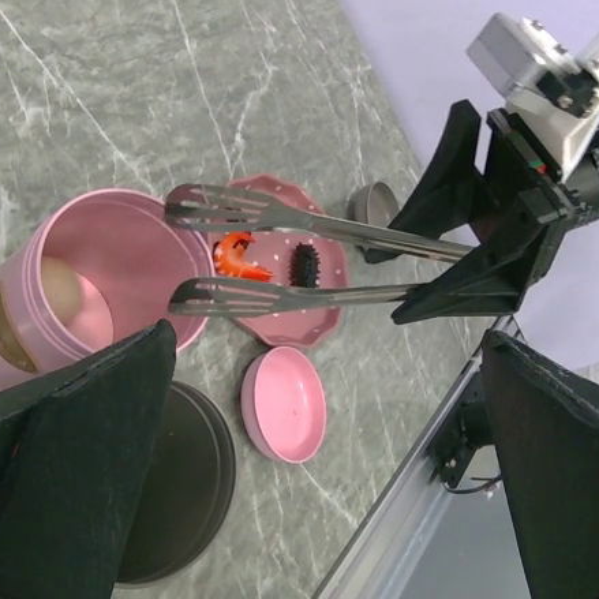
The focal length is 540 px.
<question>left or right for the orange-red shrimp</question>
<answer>left</answer>
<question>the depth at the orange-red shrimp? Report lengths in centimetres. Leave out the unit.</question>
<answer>52.0</answer>
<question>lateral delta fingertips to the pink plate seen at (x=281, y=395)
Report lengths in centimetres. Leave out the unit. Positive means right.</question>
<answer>-6.3</answer>
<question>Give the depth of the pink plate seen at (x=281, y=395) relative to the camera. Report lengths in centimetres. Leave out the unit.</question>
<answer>54.3</answer>
